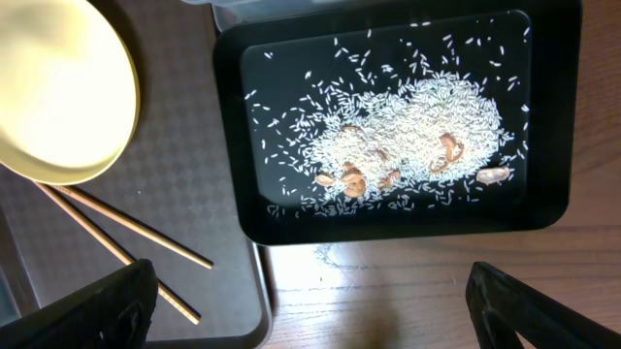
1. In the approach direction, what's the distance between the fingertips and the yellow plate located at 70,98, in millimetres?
Approximately 238 millimetres.
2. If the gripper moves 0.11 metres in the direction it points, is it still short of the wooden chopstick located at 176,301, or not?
Yes.
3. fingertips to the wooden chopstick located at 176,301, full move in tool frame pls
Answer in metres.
0.148 metres left, 0.204 metres down, 0.186 metres forward.
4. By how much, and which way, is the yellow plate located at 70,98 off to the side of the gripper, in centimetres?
23.7 centimetres left.
